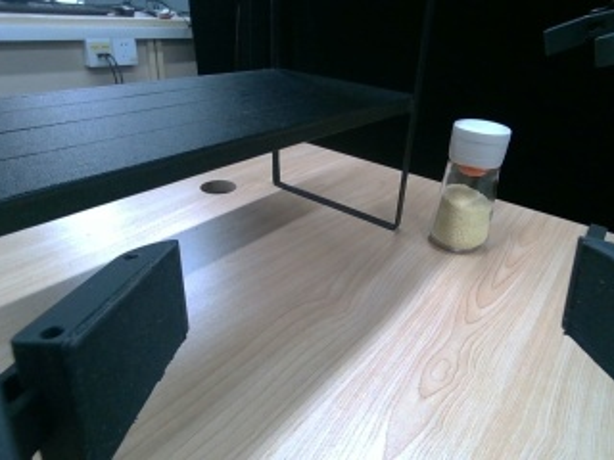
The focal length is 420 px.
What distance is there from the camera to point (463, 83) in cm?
101.2

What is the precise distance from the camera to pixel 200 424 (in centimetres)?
31.2

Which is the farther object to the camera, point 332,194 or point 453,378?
point 332,194

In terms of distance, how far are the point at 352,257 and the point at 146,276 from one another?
462 mm

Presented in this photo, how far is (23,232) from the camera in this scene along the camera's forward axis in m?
0.57

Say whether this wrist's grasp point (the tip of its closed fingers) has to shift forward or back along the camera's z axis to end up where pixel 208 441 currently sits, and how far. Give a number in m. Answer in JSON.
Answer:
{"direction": "forward", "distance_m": 0.187}

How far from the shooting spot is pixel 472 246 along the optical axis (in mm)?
548

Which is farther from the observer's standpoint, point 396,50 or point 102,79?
point 102,79

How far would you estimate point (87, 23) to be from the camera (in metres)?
1.54

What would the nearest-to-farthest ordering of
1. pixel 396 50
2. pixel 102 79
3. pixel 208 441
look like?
1. pixel 208 441
2. pixel 396 50
3. pixel 102 79

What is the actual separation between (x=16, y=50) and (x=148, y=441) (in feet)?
5.19

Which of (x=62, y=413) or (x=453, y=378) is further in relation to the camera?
(x=453, y=378)

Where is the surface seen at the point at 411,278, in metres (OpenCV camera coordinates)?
(0.125, 0.058, 0.492)

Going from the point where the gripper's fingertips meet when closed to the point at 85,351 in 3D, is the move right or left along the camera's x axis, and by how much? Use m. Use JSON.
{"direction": "left", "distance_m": 0.049}

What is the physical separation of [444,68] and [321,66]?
0.44 m

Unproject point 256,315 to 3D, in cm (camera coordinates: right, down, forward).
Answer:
(-5.1, 8.6, 42.7)

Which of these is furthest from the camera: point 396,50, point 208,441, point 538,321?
point 396,50

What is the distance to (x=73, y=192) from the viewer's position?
0.757 feet

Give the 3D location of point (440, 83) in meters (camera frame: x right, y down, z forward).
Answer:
(0.343, -0.378, 1.052)

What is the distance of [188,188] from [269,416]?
0.48 meters

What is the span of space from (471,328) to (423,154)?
0.80 m

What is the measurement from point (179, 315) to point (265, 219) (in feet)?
1.74

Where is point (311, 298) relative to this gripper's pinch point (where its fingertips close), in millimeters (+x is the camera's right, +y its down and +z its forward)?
(-10, 66, 342)

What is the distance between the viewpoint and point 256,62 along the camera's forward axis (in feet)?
5.12

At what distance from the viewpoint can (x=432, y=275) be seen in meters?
0.50

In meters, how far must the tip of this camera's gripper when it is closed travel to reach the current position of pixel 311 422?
0.24

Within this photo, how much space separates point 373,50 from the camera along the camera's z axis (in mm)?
1189
